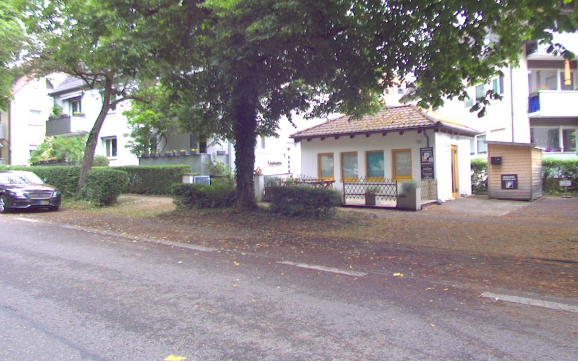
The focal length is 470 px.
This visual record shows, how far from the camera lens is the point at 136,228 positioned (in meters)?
11.8

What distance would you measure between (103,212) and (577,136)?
2164 centimetres

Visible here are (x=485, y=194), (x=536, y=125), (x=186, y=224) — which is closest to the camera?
(x=186, y=224)

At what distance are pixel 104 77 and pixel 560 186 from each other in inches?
730

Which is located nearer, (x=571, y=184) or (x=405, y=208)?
(x=405, y=208)

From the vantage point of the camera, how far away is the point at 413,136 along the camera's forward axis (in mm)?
17577

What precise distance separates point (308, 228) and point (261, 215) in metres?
1.79

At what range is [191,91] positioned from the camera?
13.8 m

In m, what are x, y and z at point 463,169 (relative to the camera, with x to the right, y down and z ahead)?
(7.24, -0.44, 19.49)

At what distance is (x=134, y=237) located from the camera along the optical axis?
10.1 meters

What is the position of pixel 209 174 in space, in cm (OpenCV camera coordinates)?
(-375, -29, 2222)

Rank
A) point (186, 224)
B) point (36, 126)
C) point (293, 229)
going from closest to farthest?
point (293, 229) < point (186, 224) < point (36, 126)

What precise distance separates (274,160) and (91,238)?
51.5 ft

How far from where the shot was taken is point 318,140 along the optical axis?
794 inches

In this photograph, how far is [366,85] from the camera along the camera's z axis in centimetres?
1336

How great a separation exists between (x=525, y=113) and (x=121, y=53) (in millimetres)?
18829

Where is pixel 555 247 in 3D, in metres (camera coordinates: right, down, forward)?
(4.67, 1.13, 8.30)

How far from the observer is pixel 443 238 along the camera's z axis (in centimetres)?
962

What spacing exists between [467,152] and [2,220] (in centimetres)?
1733

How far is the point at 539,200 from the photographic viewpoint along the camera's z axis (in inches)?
697

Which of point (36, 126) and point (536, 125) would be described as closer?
point (536, 125)

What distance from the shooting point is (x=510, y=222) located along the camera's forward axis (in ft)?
38.1
